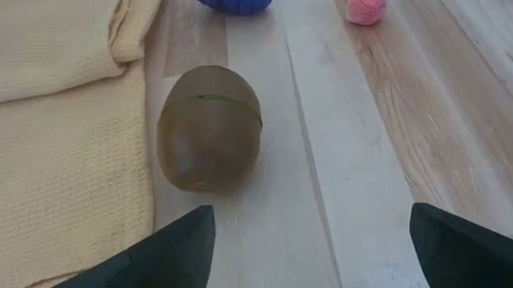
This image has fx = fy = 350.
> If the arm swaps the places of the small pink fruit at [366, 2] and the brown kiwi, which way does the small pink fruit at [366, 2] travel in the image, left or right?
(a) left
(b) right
(a) left
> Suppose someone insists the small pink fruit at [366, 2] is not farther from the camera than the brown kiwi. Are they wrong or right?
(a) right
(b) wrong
(b) wrong
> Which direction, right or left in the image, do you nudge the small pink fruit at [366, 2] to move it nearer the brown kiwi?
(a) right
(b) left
(b) left
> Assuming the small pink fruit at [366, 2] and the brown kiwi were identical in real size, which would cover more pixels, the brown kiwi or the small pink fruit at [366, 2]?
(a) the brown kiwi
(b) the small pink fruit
(a) the brown kiwi
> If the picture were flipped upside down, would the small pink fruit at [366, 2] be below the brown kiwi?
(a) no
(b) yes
(b) yes
